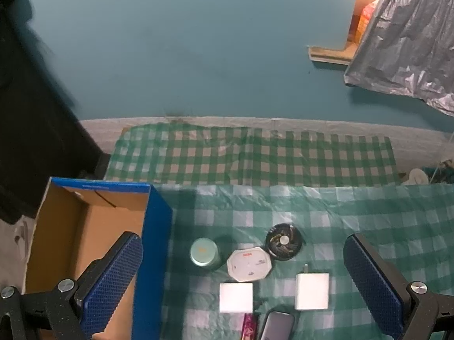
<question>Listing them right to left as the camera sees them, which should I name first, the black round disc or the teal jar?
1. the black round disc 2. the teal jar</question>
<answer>1.</answer>
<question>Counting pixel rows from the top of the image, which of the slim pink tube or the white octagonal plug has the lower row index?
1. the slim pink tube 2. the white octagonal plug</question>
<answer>2.</answer>
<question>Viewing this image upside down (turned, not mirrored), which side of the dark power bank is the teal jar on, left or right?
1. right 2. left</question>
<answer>1.</answer>
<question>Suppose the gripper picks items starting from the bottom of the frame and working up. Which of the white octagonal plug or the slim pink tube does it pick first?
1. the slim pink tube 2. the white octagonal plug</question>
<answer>1.</answer>
